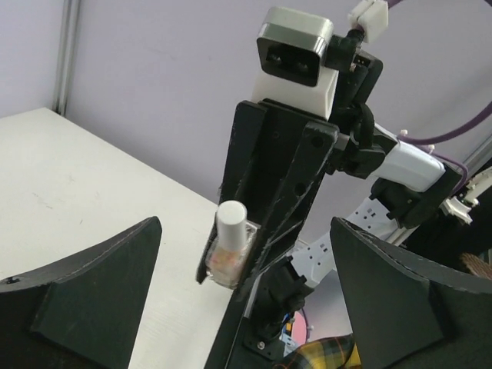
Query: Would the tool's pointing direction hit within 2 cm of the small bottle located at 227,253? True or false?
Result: False.
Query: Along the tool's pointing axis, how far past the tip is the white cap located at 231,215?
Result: That'd be 0.7 cm.
